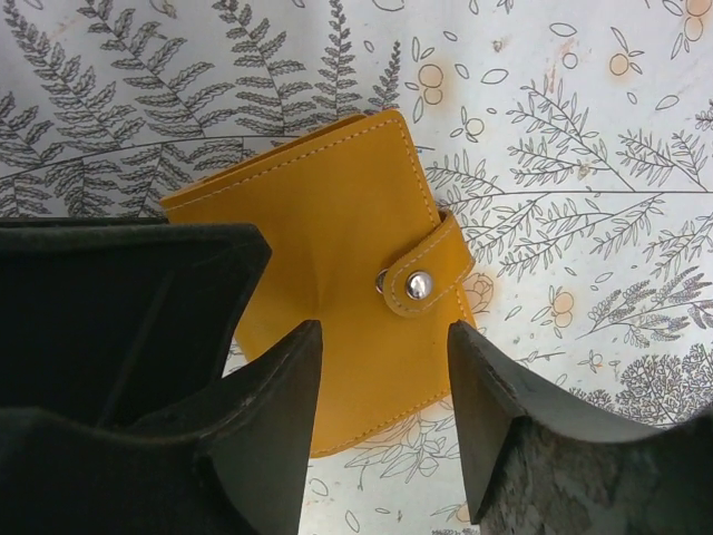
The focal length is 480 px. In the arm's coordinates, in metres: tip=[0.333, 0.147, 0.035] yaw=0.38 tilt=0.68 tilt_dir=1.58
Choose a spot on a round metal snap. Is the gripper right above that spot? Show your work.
Round metal snap: at (419, 284)
Spot straight below the gripper: (372, 317)
Gap right in the image ≈ 0.014 m
Gap up in the image ≈ 0.012 m
Image right, in the arm's axes = (cos(yaw), sin(yaw)) = (cos(0.38), sin(0.38)) = (0.929, 0.371)
Image up, in the arm's axes = (-sin(yaw), cos(yaw)) = (-0.371, 0.929)
Move = gap right × image right + gap up × image up = 0.014 × (0.929, 0.371) + 0.012 × (-0.371, 0.929) = (0.009, 0.016) m
Goal = tip + move = (0.333, 0.147) + (0.009, 0.016) = (0.342, 0.163) m
Length of the move = √(0.009² + 0.016²) = 0.018 m
Lined up (within 0.02 m)? 0.018 < 0.02, so yes
